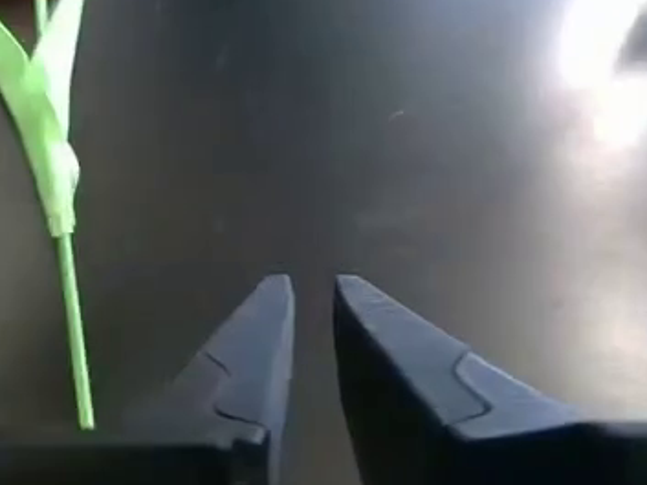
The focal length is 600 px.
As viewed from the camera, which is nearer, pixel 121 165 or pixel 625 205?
pixel 121 165

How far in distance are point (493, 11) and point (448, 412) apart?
1.000 ft

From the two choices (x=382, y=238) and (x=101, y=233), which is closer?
(x=101, y=233)

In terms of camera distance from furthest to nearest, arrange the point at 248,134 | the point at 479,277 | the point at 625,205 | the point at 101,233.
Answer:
the point at 625,205
the point at 479,277
the point at 248,134
the point at 101,233

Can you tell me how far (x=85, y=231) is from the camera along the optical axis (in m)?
0.217

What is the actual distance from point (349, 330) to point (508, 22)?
284mm

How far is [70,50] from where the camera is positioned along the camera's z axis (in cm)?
21.4

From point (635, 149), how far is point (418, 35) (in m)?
0.146

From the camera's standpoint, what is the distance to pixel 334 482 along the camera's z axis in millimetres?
244

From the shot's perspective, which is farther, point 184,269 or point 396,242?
point 396,242

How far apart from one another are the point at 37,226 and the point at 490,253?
202 mm

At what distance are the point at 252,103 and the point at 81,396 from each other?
0.135 meters

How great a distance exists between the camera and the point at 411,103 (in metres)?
0.289

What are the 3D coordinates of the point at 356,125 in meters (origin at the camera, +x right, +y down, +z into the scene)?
(0.015, -0.054, 0.274)

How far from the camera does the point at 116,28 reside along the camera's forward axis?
0.233 metres

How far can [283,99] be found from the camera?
0.855 feet

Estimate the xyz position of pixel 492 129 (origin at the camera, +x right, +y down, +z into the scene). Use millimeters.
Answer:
(84, -58, 307)

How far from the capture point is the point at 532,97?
0.323 m

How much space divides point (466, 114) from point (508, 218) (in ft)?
0.183

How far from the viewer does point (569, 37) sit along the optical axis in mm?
342

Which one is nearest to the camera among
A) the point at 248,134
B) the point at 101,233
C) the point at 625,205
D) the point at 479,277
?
the point at 101,233

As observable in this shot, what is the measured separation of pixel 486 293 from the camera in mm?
290

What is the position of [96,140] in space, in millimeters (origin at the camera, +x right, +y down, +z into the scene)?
(-89, -40, 224)
